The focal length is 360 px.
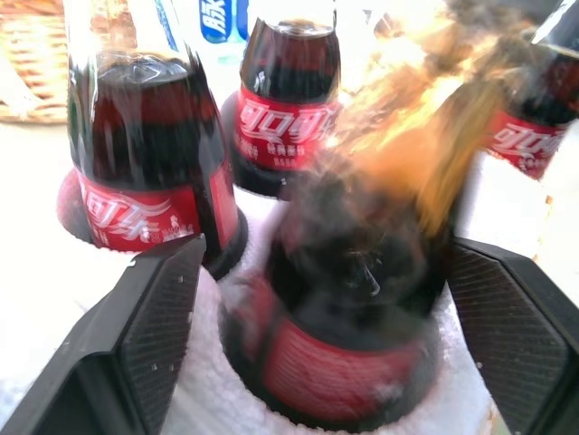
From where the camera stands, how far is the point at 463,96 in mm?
67

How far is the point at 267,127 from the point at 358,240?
4.41 inches

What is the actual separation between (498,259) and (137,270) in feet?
0.256

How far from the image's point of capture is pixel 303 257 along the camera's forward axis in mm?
85

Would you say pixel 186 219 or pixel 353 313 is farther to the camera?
pixel 186 219

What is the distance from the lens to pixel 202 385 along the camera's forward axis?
0.295 ft

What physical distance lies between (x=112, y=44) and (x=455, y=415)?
0.138 meters

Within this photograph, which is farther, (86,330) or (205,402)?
(205,402)

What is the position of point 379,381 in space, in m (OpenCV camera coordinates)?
(0.024, 0.043, 0.093)

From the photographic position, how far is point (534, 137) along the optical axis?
207 mm

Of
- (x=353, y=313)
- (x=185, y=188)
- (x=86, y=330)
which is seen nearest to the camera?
(x=86, y=330)

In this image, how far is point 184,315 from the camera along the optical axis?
8.6 centimetres

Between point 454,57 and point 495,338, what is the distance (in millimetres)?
60

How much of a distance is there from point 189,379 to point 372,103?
0.079 m

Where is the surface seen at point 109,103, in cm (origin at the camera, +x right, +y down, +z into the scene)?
(-5.2, -3.4, 10.4)

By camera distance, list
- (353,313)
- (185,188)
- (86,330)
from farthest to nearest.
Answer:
(185,188)
(353,313)
(86,330)

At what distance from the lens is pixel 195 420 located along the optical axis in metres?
0.085

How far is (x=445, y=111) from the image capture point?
2.65 inches

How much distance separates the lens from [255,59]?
0.167 m

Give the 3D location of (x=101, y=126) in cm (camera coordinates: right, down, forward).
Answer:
(-5.7, -2.8, 10.7)

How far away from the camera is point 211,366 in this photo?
94mm

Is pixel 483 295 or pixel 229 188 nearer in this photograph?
pixel 483 295
